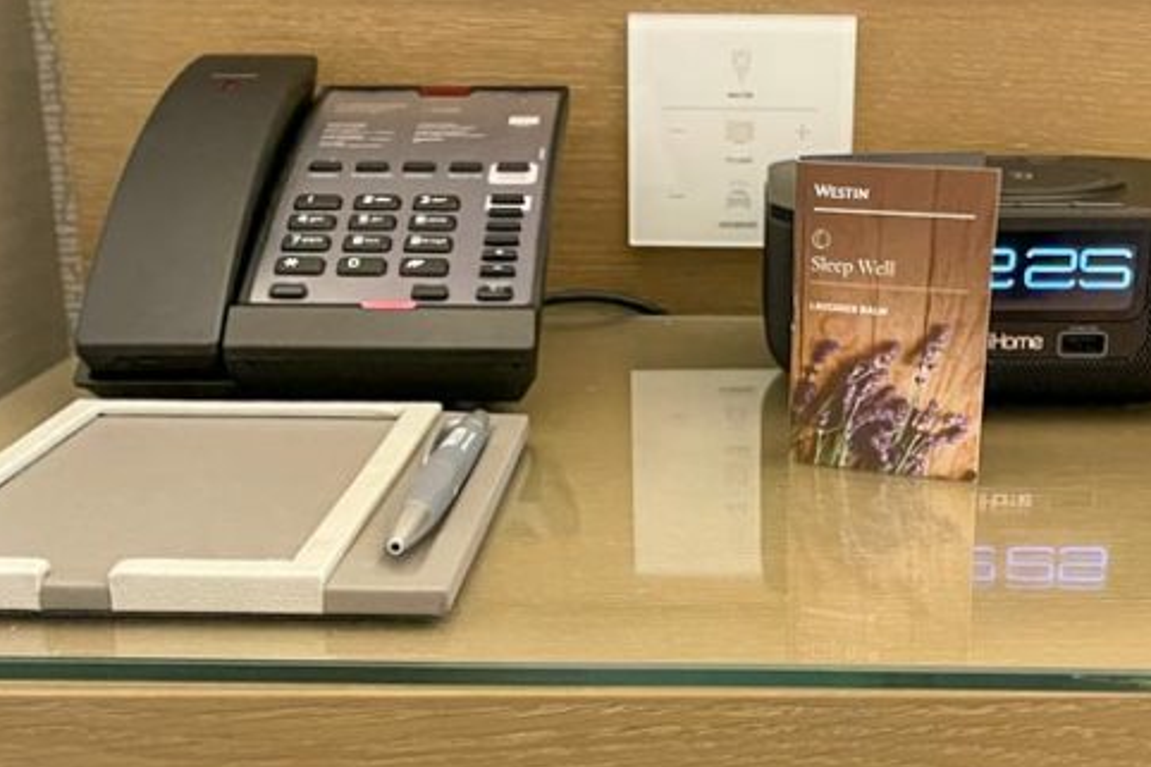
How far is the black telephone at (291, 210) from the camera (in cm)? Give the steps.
Opposite edges: (98, 238), (549, 235)
Actual size across the view ≈ 18.4 cm
Apparent size = √((549 − 98)² + (238 − 235)²) = 451 px
Focal length ≈ 1770 px
Distance = focal length × actual size ÷ apparent size = 1770 × 18.4 ÷ 451 = 72.2 cm
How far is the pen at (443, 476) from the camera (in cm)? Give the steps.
Opposite edges: (475, 410), (397, 561)
Actual size across the view ≈ 5.5 cm
Apparent size = √((475 − 397)² + (561 − 410)²) = 170 px
Distance = focal length × actual size ÷ apparent size = 1770 × 5.5 ÷ 170 = 57.3 cm
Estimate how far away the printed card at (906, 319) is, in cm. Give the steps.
Opposite edges: (902, 162), (880, 476)
Actual size across the view ≈ 11.1 cm
Apparent size = √((902 − 880)² + (476 − 162)²) = 315 px
Distance = focal length × actual size ÷ apparent size = 1770 × 11.1 ÷ 315 = 62.4 cm
